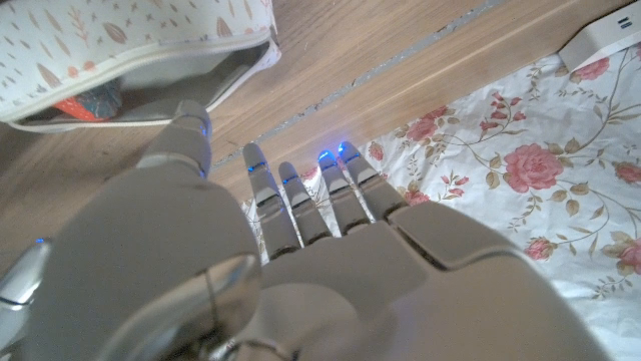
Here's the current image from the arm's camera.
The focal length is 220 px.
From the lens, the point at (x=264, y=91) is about 0.256 metres away.
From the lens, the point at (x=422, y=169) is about 0.485 metres away.
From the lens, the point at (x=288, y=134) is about 0.375 metres away.
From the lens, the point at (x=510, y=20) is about 0.288 metres away.
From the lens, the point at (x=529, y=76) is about 0.442 metres away.
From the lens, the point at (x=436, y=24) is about 0.249 metres away.
